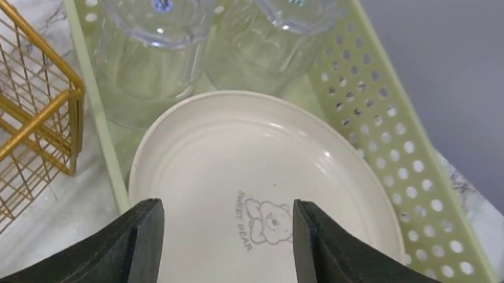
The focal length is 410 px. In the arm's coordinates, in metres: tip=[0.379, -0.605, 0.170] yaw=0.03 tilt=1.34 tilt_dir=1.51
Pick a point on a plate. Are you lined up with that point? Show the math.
Plate: at (227, 159)
Where the gripper would land if it went straight down: (168, 267)
Gap right in the image ≈ 0.039 m
Gap up in the image ≈ 0.083 m
Image right, in the arm's axes = (cos(yaw), sin(yaw)) = (cos(0.03), sin(0.03)) = (1.000, 0.030)
Image up, in the arm's axes = (-sin(yaw), cos(yaw)) = (-0.030, 1.000)
Move = gap right · image right + gap up · image up = 0.039 · (1.000, 0.030) + 0.083 · (-0.030, 1.000) = (0.037, 0.084) m
Goal = tip + move = (0.379, -0.605) + (0.037, 0.084) = (0.416, -0.521) m
Length of the move = √(0.037² + 0.084²) = 0.092 m
Lined up (within 0.02 m)? 0.092 ≥ 0.02, so no
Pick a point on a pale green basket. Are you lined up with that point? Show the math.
Pale green basket: at (350, 88)
Where the gripper would land if it went straight down: (168, 267)
Gap right in the image ≈ 0.133 m
Gap up in the image ≈ 0.148 m
Image right, in the arm's axes = (cos(yaw), sin(yaw)) = (cos(0.03), sin(0.03)) = (1.000, 0.030)
Image up, in the arm's axes = (-sin(yaw), cos(yaw)) = (-0.030, 1.000)
Move = gap right · image right + gap up · image up = 0.133 · (1.000, 0.030) + 0.148 · (-0.030, 1.000) = (0.129, 0.152) m
Goal = tip + move = (0.379, -0.605) + (0.129, 0.152) = (0.508, -0.453) m
Length of the move = √(0.129² + 0.152²) = 0.199 m
Lined up (within 0.02 m)? 0.199 ≥ 0.02, so no
